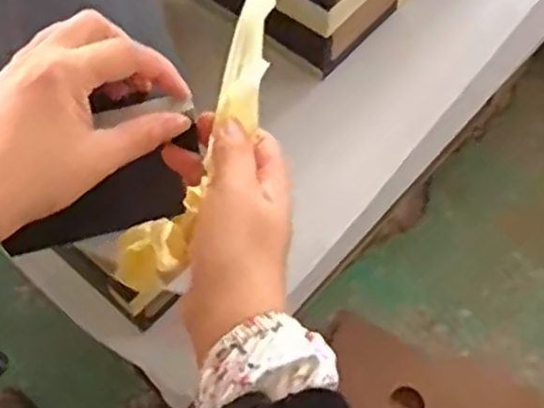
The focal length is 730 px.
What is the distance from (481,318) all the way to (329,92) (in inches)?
16.61

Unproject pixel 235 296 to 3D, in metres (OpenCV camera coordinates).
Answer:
(-0.017, 0.043, 0.339)

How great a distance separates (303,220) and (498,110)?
59.6 centimetres

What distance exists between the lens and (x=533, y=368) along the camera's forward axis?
0.822m

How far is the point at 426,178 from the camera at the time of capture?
37.00 inches

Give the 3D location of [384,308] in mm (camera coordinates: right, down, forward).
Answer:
(129, 119, 833)

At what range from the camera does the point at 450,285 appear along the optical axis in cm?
86.8

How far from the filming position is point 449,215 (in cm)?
91.9

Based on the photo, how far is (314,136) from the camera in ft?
1.681

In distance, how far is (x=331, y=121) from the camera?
20.57 inches

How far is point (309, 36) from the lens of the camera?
0.505 meters

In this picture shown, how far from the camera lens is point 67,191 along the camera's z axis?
355mm

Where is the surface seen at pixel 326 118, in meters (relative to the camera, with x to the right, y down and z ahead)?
(0.039, -0.061, 0.524)

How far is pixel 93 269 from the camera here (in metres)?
0.507

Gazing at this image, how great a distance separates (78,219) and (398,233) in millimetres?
515
